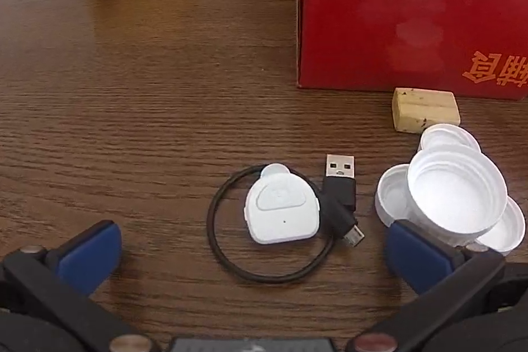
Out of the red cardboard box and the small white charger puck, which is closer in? the small white charger puck
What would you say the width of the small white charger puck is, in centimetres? 2.7 cm
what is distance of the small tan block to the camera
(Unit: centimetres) 18.7 cm
